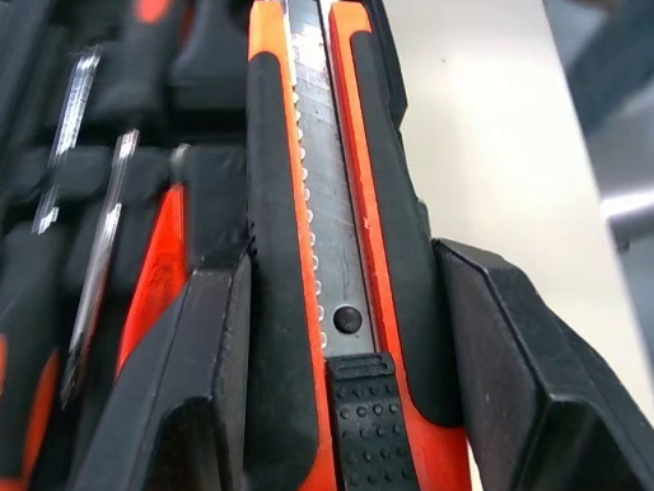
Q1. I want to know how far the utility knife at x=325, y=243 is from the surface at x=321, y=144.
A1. 23mm

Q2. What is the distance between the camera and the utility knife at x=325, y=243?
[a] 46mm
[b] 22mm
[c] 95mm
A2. c

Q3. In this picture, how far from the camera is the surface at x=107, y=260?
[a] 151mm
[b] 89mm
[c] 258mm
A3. a

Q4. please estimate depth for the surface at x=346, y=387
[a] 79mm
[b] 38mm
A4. a

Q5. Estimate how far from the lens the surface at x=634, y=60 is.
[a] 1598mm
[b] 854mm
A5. b

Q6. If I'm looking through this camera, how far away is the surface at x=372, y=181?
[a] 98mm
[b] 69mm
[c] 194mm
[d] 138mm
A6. a

